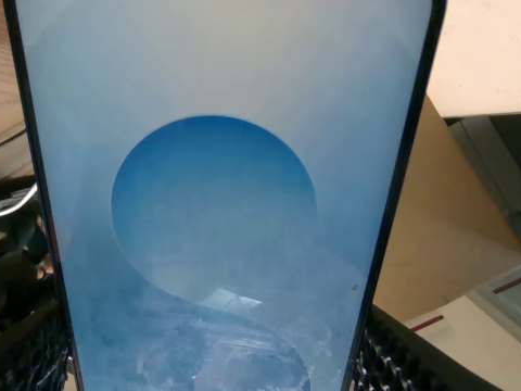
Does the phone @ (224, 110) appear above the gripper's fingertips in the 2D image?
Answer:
yes
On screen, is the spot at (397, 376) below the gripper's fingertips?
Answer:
yes
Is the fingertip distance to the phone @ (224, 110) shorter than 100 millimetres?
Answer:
yes
